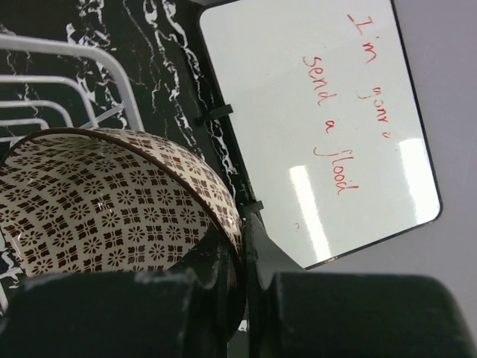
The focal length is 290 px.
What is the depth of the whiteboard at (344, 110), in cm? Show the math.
True span: about 28.5 cm
Opposite edges: (238, 144), (412, 90)
Apparent span = sqrt((412 - 238)^2 + (144 - 90)^2) = 182 px
Distance from the camera = focal length * true span / apparent span = 290 * 28.5 / 182 = 45.4 cm
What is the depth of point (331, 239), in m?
0.46
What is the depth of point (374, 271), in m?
0.57
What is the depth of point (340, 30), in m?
0.43
